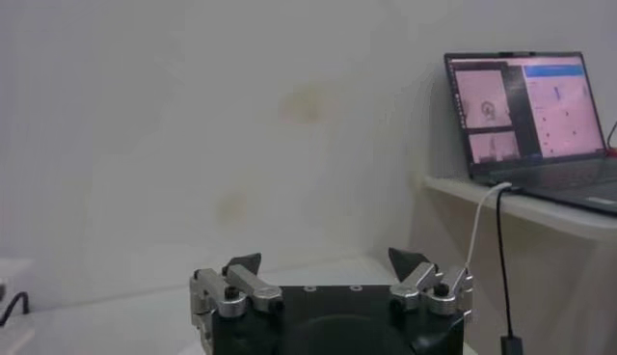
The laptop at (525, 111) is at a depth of 0.673m.
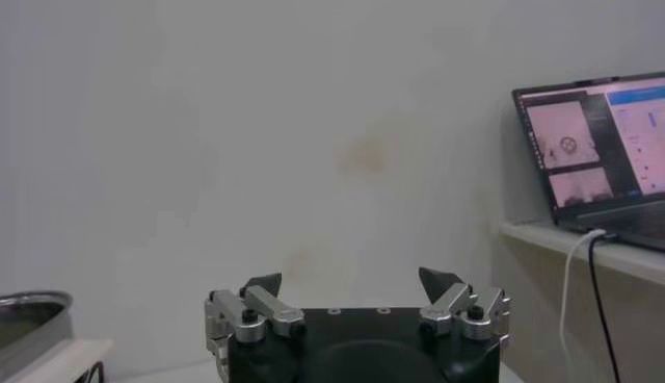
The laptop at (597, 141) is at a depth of 0.639m.
